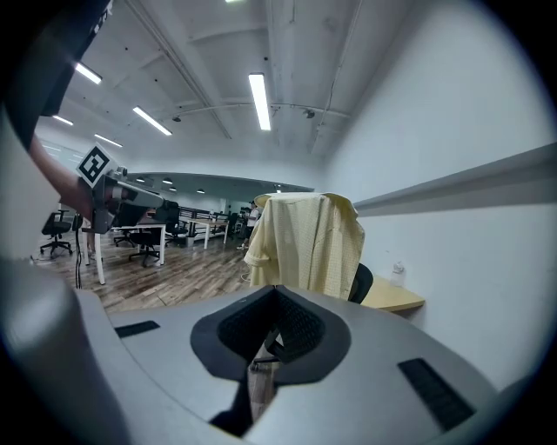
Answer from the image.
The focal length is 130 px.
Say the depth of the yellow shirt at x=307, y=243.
The camera is 0.340 m from the yellow shirt at x=307, y=243.
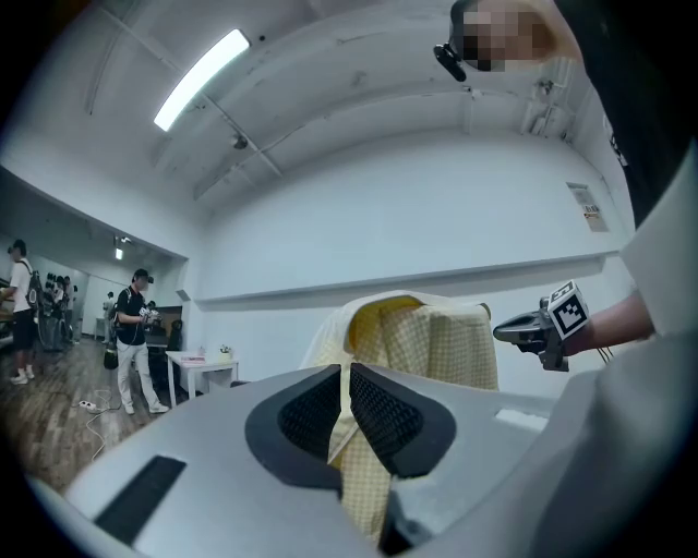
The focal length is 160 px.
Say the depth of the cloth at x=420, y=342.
The camera is 0.145 m from the cloth at x=420, y=342.
